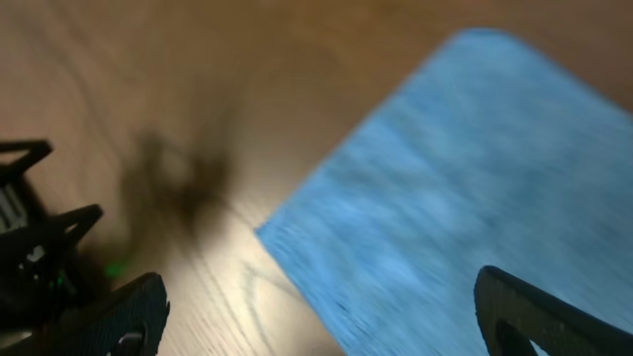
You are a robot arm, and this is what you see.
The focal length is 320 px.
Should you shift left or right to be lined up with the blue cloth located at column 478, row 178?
right

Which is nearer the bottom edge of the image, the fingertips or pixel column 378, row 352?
pixel column 378, row 352

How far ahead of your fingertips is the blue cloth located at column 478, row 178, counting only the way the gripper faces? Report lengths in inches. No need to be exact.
7

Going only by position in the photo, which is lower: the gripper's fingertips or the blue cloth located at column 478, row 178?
the gripper's fingertips

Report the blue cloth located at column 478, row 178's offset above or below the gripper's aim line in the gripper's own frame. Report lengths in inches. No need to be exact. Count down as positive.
2

